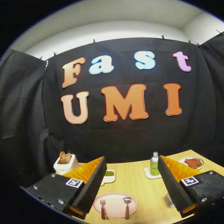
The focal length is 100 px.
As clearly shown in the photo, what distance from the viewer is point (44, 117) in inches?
34.41

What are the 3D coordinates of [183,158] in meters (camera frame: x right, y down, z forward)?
(0.471, 0.370, 0.502)

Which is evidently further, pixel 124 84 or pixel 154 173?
pixel 124 84

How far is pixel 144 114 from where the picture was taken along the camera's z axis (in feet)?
2.372

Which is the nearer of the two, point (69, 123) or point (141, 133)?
point (141, 133)

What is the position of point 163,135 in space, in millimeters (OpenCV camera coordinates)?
(402, 215, 713)

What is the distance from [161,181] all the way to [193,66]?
42.62 inches

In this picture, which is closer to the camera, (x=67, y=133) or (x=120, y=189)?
(x=120, y=189)

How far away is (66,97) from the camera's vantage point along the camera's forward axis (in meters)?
0.836

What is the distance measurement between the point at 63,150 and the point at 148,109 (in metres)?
0.898

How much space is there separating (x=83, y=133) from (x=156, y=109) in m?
0.630

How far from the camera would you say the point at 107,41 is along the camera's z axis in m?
0.751

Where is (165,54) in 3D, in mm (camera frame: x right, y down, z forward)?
(430, -594, 670)

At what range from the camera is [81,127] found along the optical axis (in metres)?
0.825

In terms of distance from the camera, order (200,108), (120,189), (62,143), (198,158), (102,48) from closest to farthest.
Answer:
(120,189) < (198,158) < (200,108) < (102,48) < (62,143)

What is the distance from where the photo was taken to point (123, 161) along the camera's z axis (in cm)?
77.7

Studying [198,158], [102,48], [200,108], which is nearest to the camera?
[198,158]

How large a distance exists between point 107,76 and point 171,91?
51.6cm

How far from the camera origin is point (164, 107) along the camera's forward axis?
0.701 m

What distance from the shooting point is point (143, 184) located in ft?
1.284

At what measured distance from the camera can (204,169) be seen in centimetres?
30.1

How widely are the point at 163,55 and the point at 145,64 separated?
0.696 feet

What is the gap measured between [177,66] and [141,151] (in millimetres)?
901
